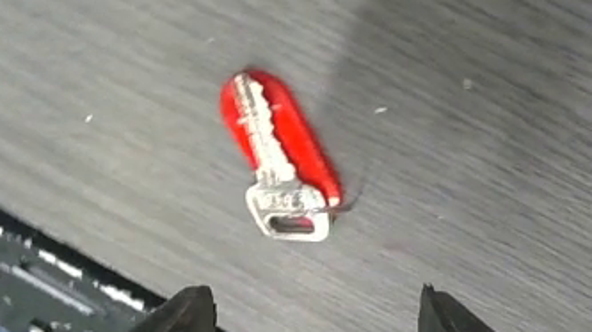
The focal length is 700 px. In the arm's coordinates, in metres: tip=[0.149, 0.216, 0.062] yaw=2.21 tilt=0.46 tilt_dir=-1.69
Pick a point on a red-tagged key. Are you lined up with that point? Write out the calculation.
Red-tagged key: pixel (296, 194)
Where the gripper would land: (382, 189)
Gap right in the image: about -0.025 m
Gap up in the image: about -0.005 m
Image right, in the arm's axes = (cos(yaw), sin(yaw)) = (cos(2.21), sin(2.21)) = (-0.597, 0.803)
Image up, in the arm's axes = (-sin(yaw), cos(yaw)) = (-0.803, -0.597)
Move = gap right * image right + gap up * image up = -0.025 * (-0.597, 0.803) + (-0.005) * (-0.803, -0.597) = (0.019, -0.017) m
Target = tip + move = (0.149, 0.216) + (0.019, -0.017) = (0.168, 0.199) m
Length of the move = sqrt(0.019^2 + (-0.017)^2) = 0.025 m
Lined up (within 0.02 m)? 0.025 >= 0.02, so no
